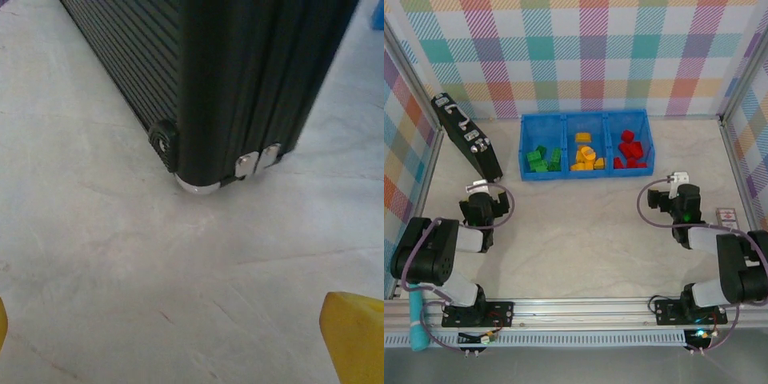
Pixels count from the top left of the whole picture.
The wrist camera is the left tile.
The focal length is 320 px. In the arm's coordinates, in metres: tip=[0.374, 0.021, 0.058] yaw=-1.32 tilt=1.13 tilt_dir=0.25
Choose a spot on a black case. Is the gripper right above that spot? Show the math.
Black case: pixel (228, 72)
Going straight down, the gripper lands at: (162, 344)
Gap right in the picture ≈ 0.022 m
Gap up in the picture ≈ 0.061 m
Picture right, in the arm's axes = (cos(yaw), sin(yaw)) = (cos(-1.32), sin(-1.32)) = (0.248, -0.969)
Picture up, in the arm's axes = (-sin(yaw), cos(yaw)) = (0.969, 0.248)
Move = gap right × picture right + gap up × picture up = 0.022 × (0.248, -0.969) + 0.061 × (0.969, 0.248) = (0.065, -0.006) m
Goal = tip + move = (0.374, 0.021) + (0.065, -0.006) = (0.439, 0.015) m
Length of the move = √(0.065² + (-0.006)²) = 0.065 m
Lined up (within 0.02 m)? 0.065 ≥ 0.02, so no
